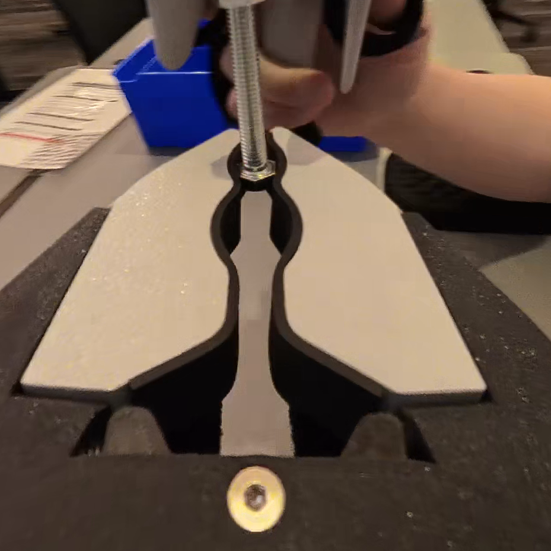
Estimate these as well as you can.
Query: Give the depth of the silver screw at 248,81 relative to the camera. Give it in centimeters.
Result: 9
Query: Who's closer to the camera, the small silver nut at 256,172 or the spot at pixel 11,127?
Result: small silver nut at 256,172
Query: Estimate depth: the spot at pixel 315,397. Give it in centimeters.
Result: 8
Query: Measure how much further back the spot at pixel 118,190 is relative to the spot at pixel 235,238. Give it in centimeters.
Result: 40
Query: Depth of the spot at pixel 338,232 minus depth of the spot at pixel 459,383? Give it in centimeters.
Result: 2
Query: Camera-to-spot at pixel 458,159 range? Give it in centimeters.
Result: 32
